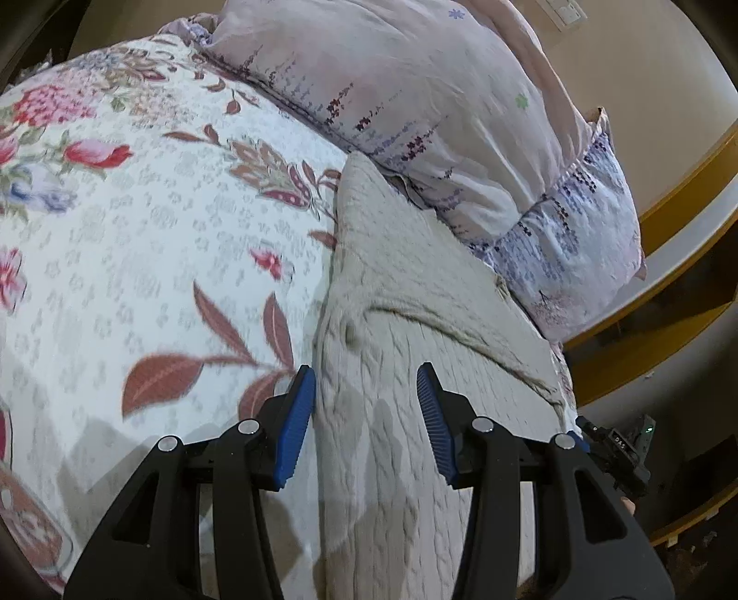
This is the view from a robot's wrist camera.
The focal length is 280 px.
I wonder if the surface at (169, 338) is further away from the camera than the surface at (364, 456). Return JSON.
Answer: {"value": false}
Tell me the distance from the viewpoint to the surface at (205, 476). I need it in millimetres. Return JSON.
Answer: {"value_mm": 64}
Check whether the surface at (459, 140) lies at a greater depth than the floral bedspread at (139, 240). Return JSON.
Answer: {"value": true}
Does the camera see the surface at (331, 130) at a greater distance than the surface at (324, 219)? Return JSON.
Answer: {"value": true}
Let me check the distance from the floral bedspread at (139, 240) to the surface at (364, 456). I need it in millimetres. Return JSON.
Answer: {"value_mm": 137}
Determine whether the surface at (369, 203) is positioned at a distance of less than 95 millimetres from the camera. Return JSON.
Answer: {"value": false}
